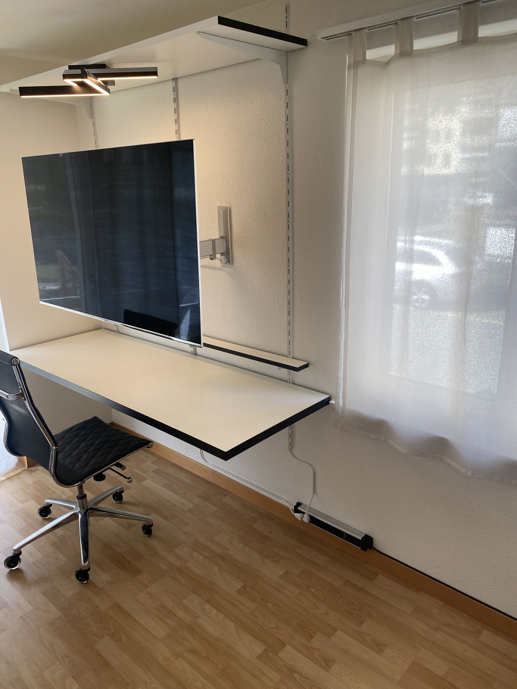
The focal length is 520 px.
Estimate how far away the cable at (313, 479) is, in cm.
267.0
